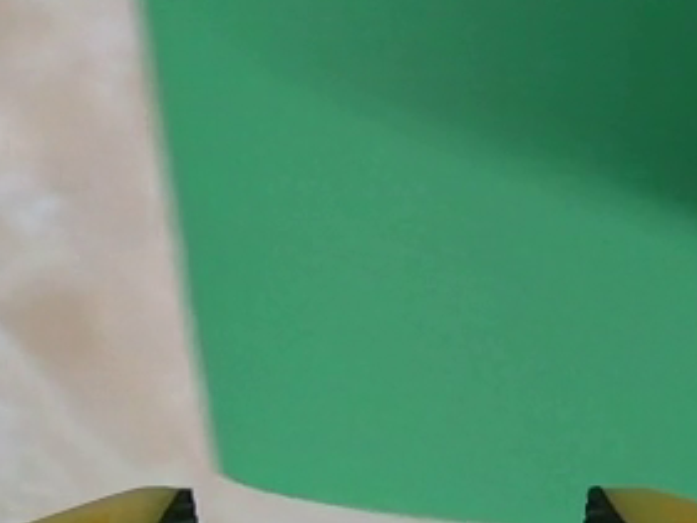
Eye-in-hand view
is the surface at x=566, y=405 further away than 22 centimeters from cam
No
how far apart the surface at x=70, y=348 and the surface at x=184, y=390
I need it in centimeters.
About 2.7 centimeters
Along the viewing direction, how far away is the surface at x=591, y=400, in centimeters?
About 15.4 centimeters
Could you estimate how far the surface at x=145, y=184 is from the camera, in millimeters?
About 179 millimeters
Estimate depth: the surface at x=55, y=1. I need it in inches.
About 6.9 inches
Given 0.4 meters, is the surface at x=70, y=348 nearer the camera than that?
Yes
